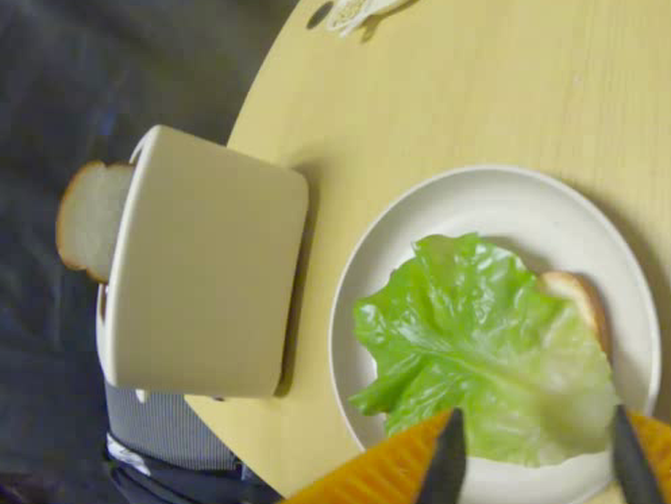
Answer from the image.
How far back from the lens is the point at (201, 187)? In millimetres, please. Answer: Approximately 346 millimetres.
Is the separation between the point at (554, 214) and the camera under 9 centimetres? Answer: no
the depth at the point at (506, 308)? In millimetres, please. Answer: Approximately 195 millimetres.
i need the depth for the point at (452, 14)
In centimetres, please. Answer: That's 34.1 centimetres.
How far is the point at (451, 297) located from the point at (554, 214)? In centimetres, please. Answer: About 7.1 centimetres apart.
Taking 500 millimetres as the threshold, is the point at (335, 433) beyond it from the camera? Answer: no
